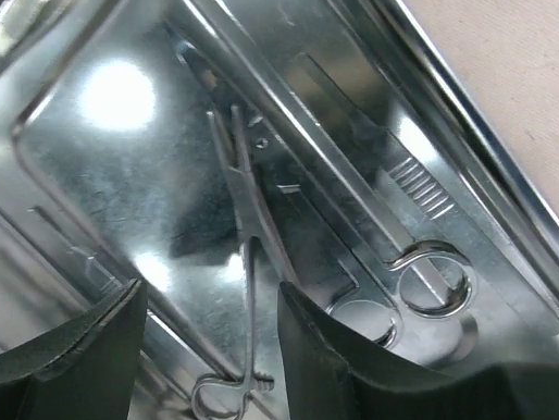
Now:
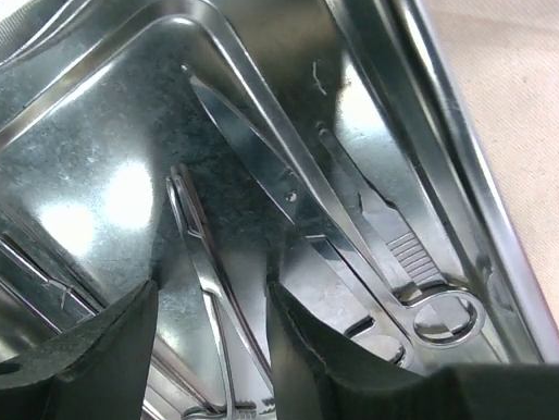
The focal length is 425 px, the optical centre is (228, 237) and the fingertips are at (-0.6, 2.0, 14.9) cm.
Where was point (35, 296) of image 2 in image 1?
[65, 265]
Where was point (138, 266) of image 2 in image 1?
[146, 223]
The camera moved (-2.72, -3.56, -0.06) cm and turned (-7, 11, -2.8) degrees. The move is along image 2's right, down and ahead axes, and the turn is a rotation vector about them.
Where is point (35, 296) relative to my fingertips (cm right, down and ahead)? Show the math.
Match in image 1: (65, 265)
Lens distortion: small
With the camera's turn undone = (65, 265) rotated by (7, -11, 2.8) degrees = (-38, 202)
Parallax in y = 202 - 296 = -94 px
Pixels from centre = 202 - 237 = -35 px
Depth = (focal length × move down - pixels from centre × move ahead) / parallax = (425 × (-3.56) - (-35) × (-0.06)) / (-94) = (-1513 - 2.1) / (-94) = -1515.1 / (-94) = 16.1 cm
Right of the camera = (x - centre x) × depth / focal length = (35 - 228) × 16.1 / 425 = -7.3 cm
Down from the camera = (y - centre y) × depth / focal length = (296 - 237) × 16.1 / 425 = 2.2 cm
Offset = (right, down, depth) - fingertips = (-7.3, 2.2, 16.1) - (-0.6, 2.0, 14.9) = (-6.7, 0.2, 1.2) cm
Between the fingers? no
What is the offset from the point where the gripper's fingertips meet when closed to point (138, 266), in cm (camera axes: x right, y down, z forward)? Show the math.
Match in image 1: (146, 223)
Lens distortion: small
With the camera's turn undone = (146, 223) rotated by (7, -11, 2.8) degrees = (57, 162)
Parallax in y = 162 - 266 = -104 px
Pixels from centre = 162 - 237 = -75 px
Depth = (focal length × move down - pixels from centre × move ahead) / parallax = (425 × (-3.56) - (-75) × (-0.06)) / (-104) = (-1513 - 4.5) / (-104) = -1517.5 / (-104) = 14.6 cm
Right of the camera = (x - centre x) × depth / focal length = (138 - 228) × 14.6 / 425 = -3.1 cm
Down from the camera = (y - centre y) × depth / focal length = (266 - 237) × 14.6 / 425 = 1.0 cm
Offset = (right, down, depth) - fingertips = (-3.1, 1.0, 14.6) - (-0.6, 2.0, 14.9) = (-2.5, -1.0, -0.3) cm
Between the fingers? maybe
